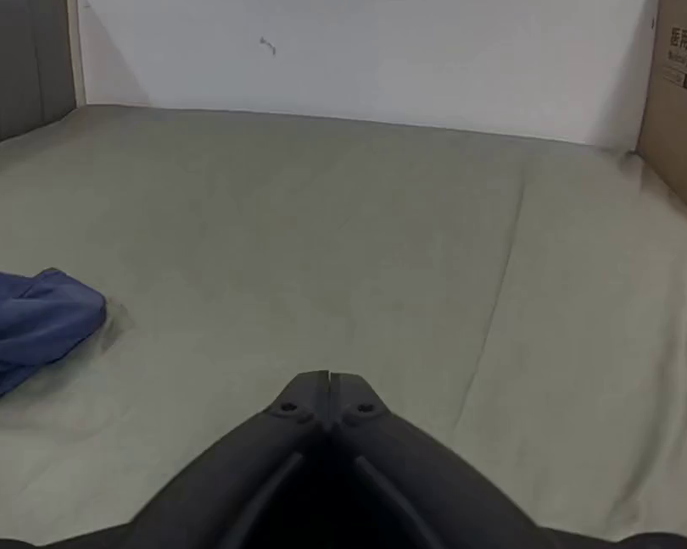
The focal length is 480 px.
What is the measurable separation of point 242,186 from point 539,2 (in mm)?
769

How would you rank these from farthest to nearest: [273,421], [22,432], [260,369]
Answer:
1. [260,369]
2. [22,432]
3. [273,421]

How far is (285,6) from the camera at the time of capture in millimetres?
1000

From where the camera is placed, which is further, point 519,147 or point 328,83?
point 328,83

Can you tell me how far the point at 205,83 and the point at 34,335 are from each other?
94.8cm

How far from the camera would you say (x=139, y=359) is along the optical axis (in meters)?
0.40

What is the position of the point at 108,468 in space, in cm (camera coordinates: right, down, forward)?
(-16.0, 14.3, 30.1)

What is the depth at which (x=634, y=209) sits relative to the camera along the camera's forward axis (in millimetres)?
716

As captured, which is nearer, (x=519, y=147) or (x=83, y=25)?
(x=519, y=147)

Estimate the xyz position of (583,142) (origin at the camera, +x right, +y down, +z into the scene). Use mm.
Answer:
(582, -295, 1043)

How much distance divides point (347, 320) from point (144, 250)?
0.27 metres

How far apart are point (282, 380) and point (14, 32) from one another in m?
1.09

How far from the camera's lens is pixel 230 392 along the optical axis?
379 millimetres

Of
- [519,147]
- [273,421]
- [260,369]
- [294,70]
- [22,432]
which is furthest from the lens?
[294,70]

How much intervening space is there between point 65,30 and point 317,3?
0.71 meters

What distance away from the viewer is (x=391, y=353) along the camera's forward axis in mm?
429

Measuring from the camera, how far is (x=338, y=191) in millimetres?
725

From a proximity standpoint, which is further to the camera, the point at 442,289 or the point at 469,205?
the point at 469,205

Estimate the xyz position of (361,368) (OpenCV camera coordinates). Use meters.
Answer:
(0.016, 0.081, 0.411)

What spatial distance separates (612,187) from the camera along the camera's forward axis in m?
0.79

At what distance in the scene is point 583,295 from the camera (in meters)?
0.51

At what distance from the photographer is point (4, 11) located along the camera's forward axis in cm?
82.0

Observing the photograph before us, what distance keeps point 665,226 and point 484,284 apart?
15.29 inches
